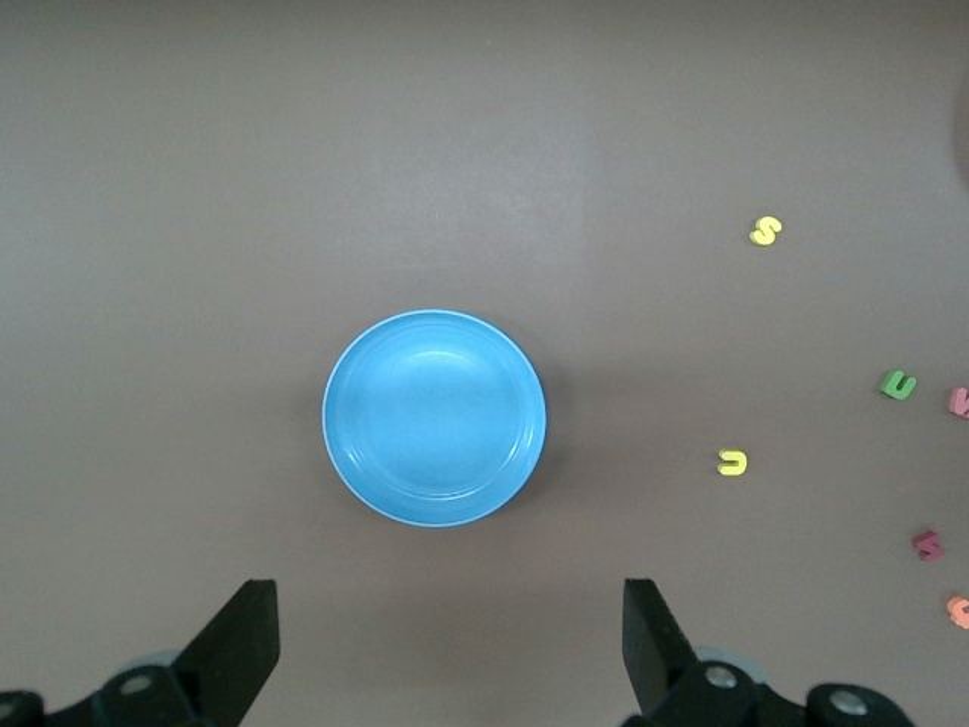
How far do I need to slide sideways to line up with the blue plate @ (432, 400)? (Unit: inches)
Left 1.7 inches

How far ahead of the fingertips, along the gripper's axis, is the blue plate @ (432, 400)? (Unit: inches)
About 14.8 inches

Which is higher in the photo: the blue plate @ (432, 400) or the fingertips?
The blue plate @ (432, 400)

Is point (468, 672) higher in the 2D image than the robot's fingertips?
No

